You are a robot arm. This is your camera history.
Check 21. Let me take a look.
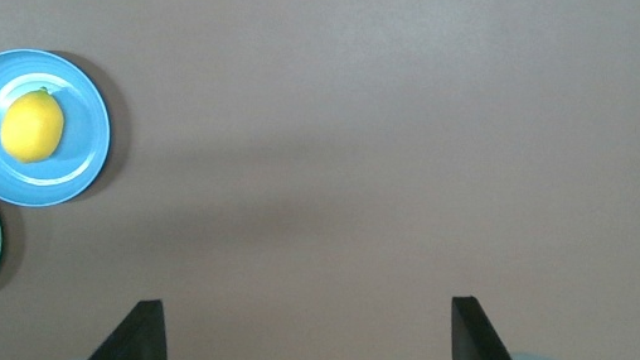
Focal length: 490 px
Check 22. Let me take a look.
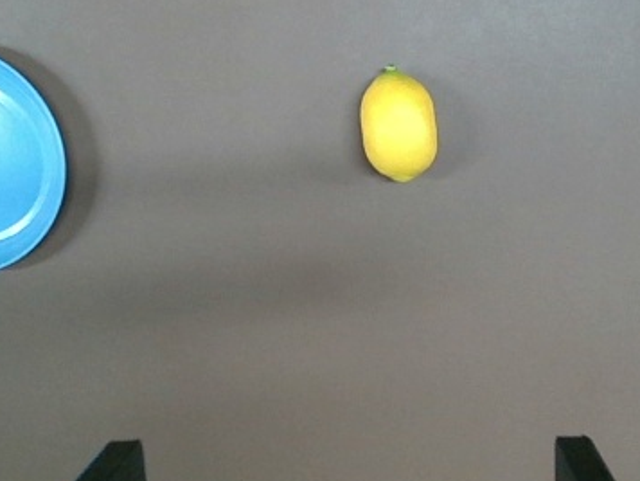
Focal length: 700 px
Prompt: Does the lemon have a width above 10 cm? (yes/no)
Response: no

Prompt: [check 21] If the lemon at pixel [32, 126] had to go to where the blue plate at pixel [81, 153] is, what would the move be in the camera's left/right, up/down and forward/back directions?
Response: right by 2.7 cm, down by 3.4 cm, forward by 5.8 cm

